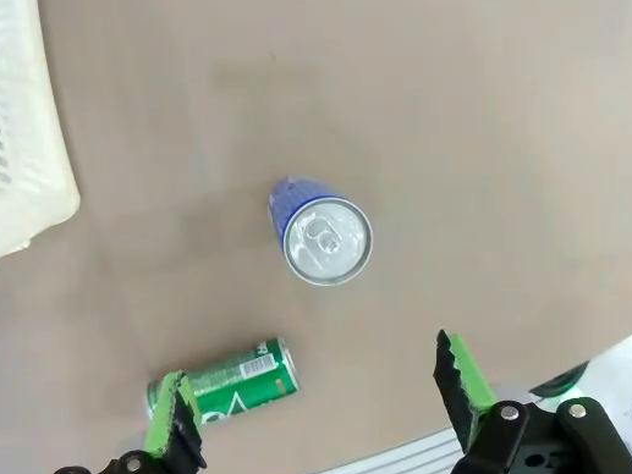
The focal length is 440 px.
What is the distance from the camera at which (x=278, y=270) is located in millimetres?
392

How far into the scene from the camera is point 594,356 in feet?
1.59

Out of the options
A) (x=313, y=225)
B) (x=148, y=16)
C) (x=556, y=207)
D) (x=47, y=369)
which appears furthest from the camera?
(x=556, y=207)

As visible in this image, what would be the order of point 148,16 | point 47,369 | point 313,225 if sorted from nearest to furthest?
1. point 313,225
2. point 148,16
3. point 47,369

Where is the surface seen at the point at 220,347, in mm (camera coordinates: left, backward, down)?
(90, -399, 103)

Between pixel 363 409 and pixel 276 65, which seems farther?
pixel 363 409

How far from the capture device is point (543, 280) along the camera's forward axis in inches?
17.47

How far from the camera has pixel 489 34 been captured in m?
0.38

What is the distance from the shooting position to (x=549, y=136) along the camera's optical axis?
16.13 inches

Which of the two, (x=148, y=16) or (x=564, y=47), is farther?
(x=564, y=47)

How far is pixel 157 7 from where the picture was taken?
0.32m

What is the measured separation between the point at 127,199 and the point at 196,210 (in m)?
0.06

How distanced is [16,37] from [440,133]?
375mm

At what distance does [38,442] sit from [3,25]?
1.383 feet

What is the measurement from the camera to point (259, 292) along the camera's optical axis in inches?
15.49

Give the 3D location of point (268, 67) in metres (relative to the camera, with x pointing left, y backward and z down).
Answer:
(0.041, -0.351, -0.142)

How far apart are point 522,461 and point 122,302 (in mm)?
362

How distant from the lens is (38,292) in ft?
1.17

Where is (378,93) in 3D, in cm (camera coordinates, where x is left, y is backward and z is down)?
(-5.4, -37.1, -12.7)

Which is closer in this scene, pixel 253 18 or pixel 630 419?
pixel 253 18

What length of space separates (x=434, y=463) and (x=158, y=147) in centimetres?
63.5

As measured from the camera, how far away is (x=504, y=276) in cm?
43.4

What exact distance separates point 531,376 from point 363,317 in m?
0.24
